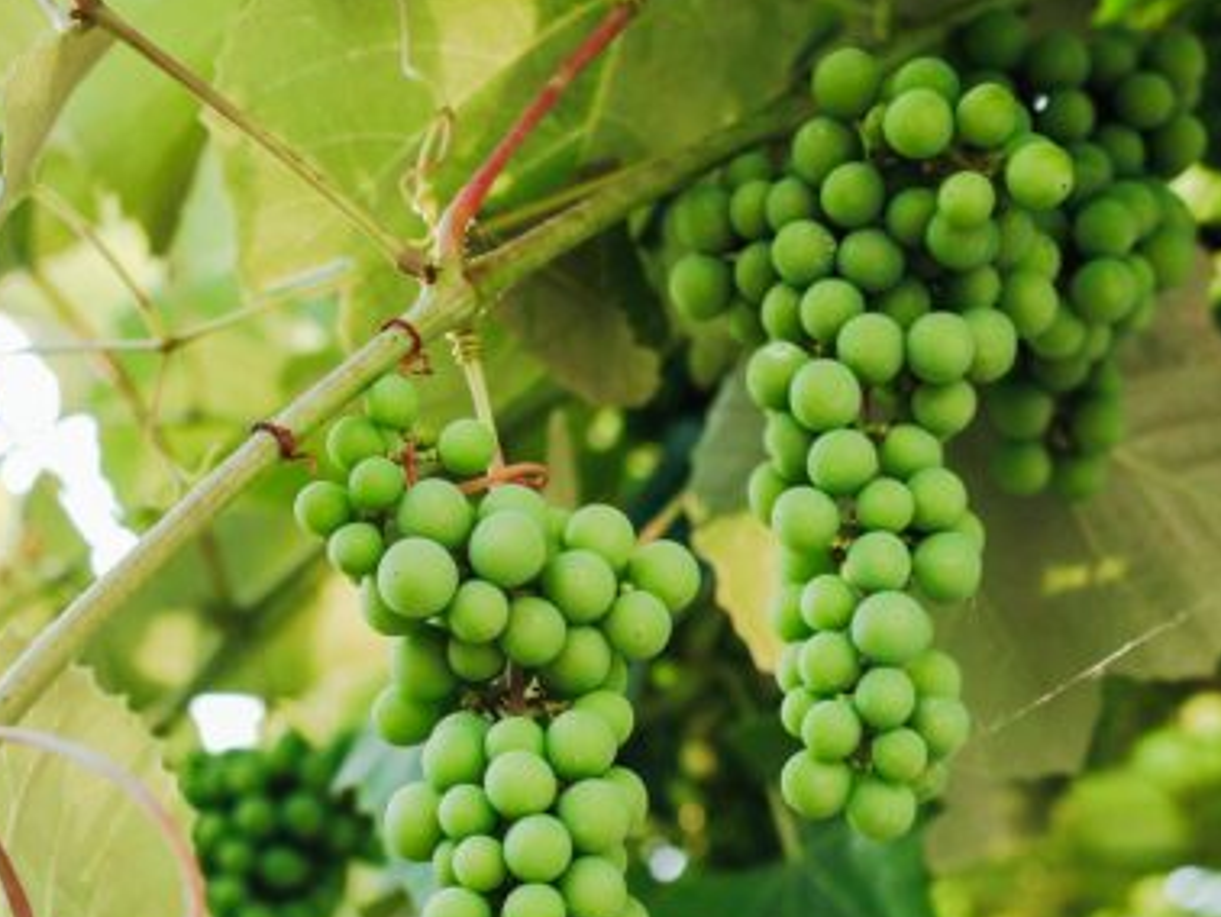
1. Estimate, in the real 3D scene, the distance from pixel (847,476) to the unripe grape bunch at pixel (931,347). Measure in mm. A rough figure will do. Format: JSON
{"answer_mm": 35}
2. camera to the unripe grape bunch at pixel (931,347) distance pls
Measure in mm. A rough figure will do. Format: JSON
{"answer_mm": 447}
3. How far away does the reddish stem at pixel (524,127) sit from the point where this was shot? Measure in mm. A rough figure will do. Format: JSON
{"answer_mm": 440}
4. Pixel (1151,547) is how far from the camera? Measure in mm. A rough figure will do. Format: JSON
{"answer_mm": 568}
5. Compare the depth of pixel (902,224) and pixel (502,889). Which is farther? Format: JSON
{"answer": "pixel (902,224)"}
